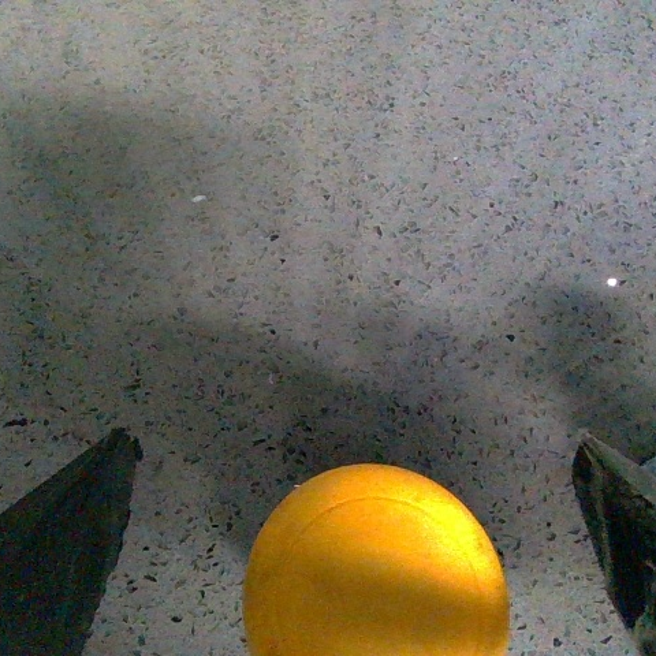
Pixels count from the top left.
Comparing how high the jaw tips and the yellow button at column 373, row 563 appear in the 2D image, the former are higher.
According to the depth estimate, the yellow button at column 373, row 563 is 7.8 centimetres from the camera.
